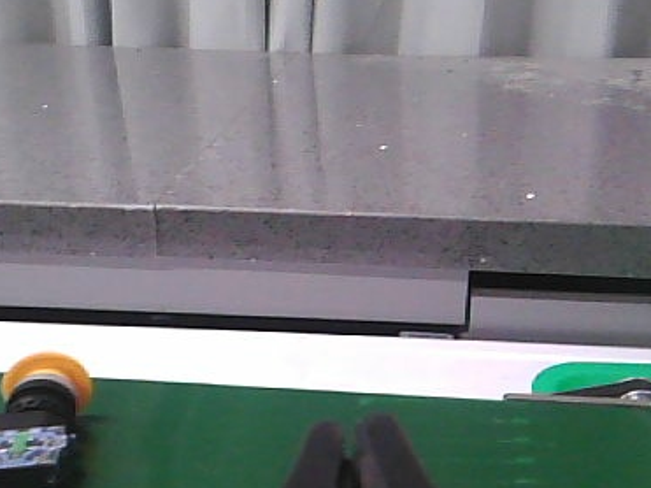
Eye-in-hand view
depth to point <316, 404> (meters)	0.403
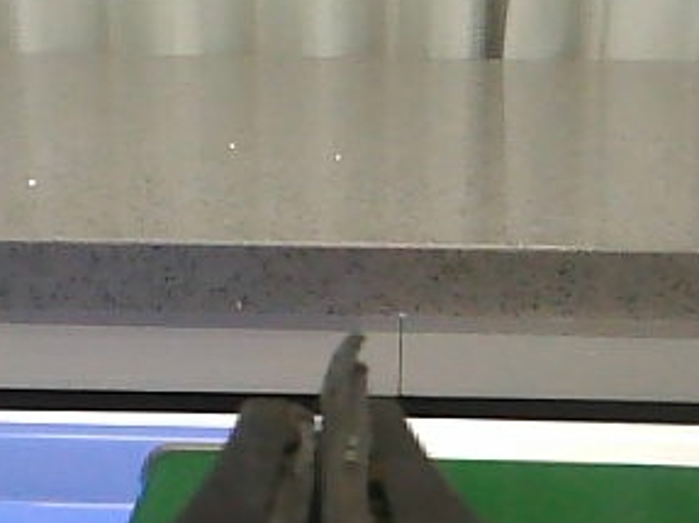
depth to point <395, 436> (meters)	0.107
